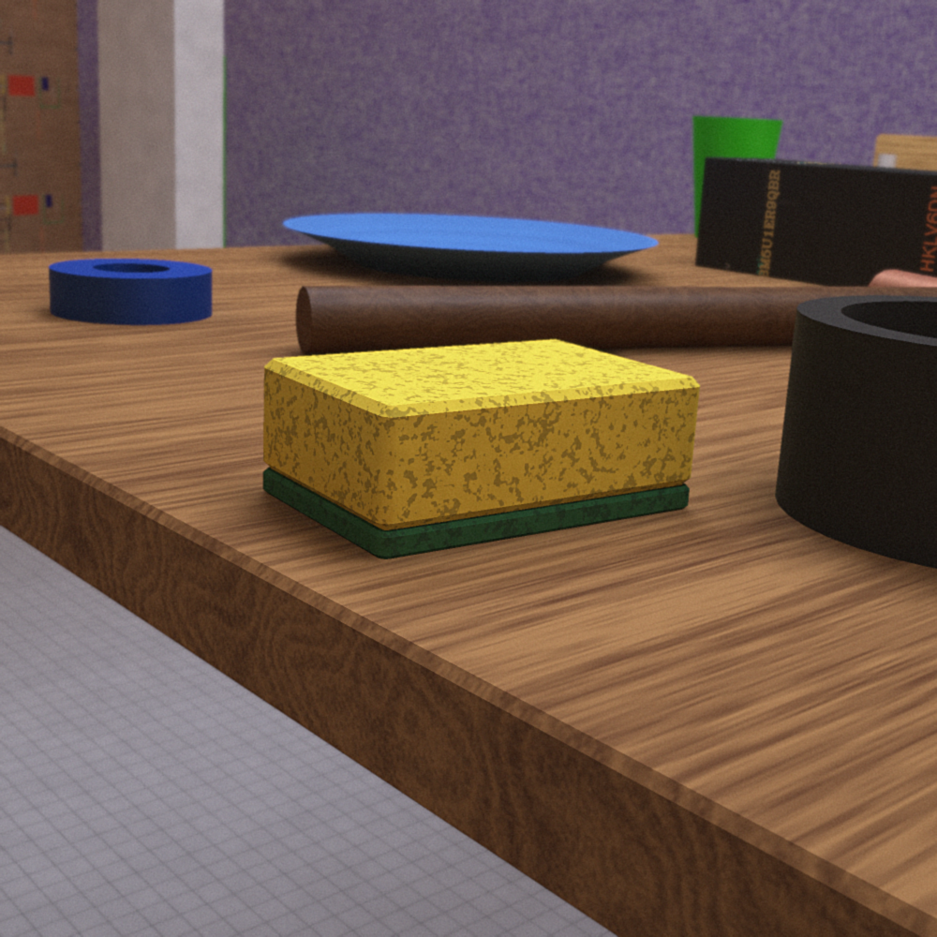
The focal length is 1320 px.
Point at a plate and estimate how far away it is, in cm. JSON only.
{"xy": [469, 238], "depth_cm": 86.7}
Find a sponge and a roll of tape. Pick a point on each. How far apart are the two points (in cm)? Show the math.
Sponge: at (474, 442), depth ~ 27.8 cm
Roll of tape: at (130, 291), depth ~ 53.0 cm
Offset across the image ~ 15.2 cm
Depth offset = 53.0 - 27.8 = 25.2 cm
Distance = sqrt(offset across the image**2 + depth offset**2) = sqrt(15.2**2 + 25.2**2) = 29.4 cm
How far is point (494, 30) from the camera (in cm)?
350.9
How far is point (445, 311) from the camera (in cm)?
49.3
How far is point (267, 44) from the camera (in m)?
3.811
